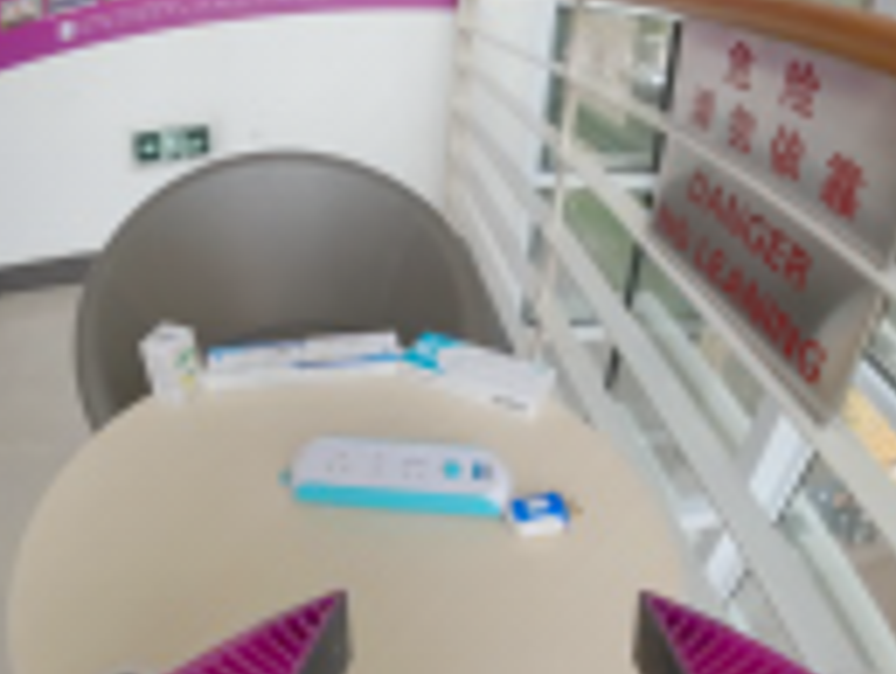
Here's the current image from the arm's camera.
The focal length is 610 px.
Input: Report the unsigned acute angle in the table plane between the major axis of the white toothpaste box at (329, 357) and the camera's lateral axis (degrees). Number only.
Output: 10
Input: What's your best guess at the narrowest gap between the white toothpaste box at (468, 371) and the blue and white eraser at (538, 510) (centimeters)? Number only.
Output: 12.6
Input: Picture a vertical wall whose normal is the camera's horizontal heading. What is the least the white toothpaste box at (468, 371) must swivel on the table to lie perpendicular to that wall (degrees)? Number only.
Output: 67
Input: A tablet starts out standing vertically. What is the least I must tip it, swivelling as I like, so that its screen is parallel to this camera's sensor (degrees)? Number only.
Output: 34
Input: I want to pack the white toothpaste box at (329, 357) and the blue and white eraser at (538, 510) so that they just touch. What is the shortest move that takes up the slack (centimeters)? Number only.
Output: 22.4
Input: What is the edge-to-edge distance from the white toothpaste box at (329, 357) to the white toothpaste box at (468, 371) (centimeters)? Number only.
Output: 1.0
